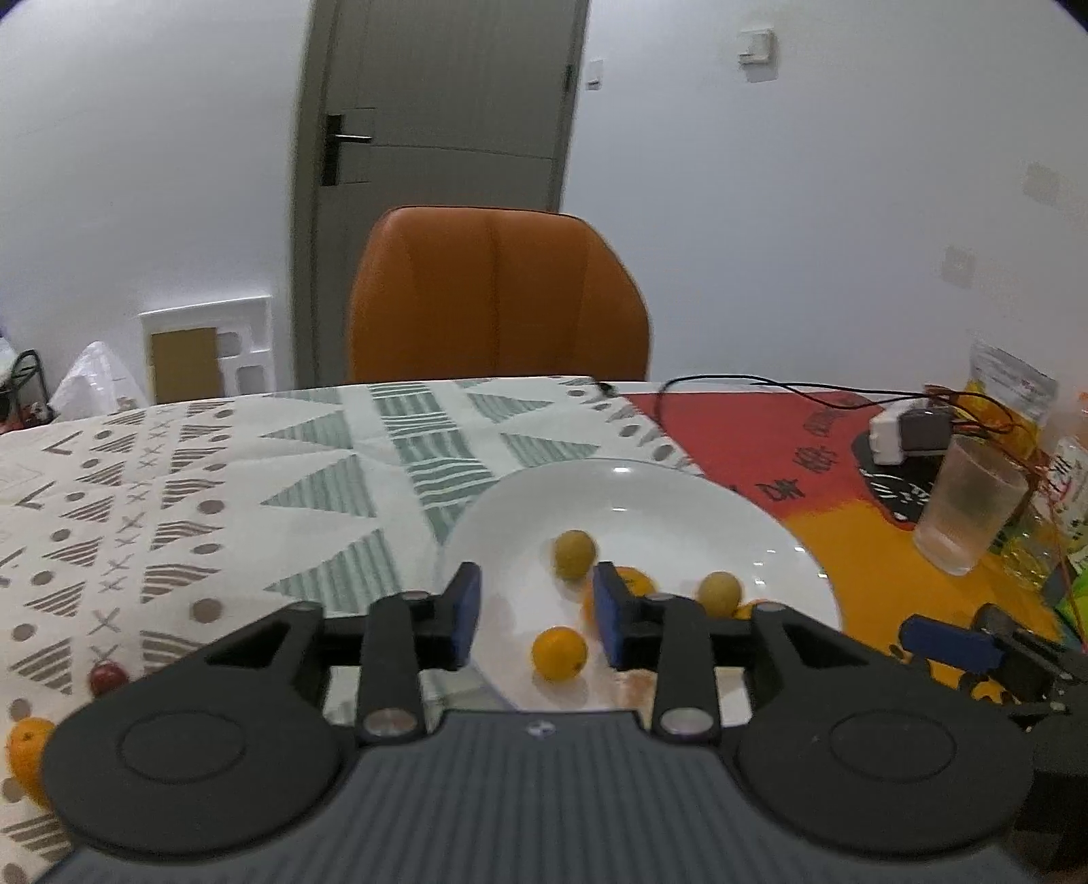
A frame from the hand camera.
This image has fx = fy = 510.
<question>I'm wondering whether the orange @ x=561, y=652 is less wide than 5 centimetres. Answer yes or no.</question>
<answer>yes</answer>
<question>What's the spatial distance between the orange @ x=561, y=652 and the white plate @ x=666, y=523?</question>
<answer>As the crow flies, the orange @ x=561, y=652 to the white plate @ x=666, y=523 is 13.4 centimetres.</answer>
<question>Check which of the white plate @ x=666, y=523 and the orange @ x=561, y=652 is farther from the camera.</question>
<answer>Between the white plate @ x=666, y=523 and the orange @ x=561, y=652, the greater distance from the camera belongs to the white plate.</answer>
